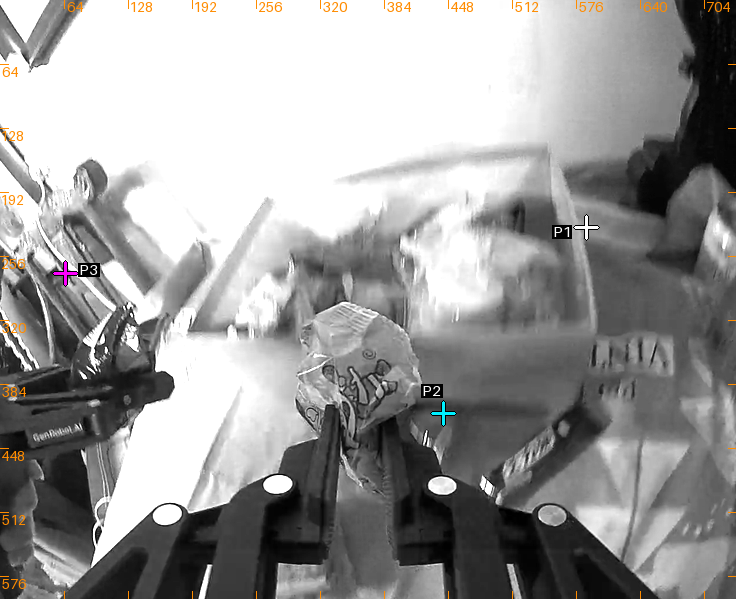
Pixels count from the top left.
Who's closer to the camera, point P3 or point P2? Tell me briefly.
Point P2 is nearer.
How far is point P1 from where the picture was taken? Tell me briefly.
I'd estimate 33.2 cm.
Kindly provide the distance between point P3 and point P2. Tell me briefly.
They're about 85.5 cm apart.
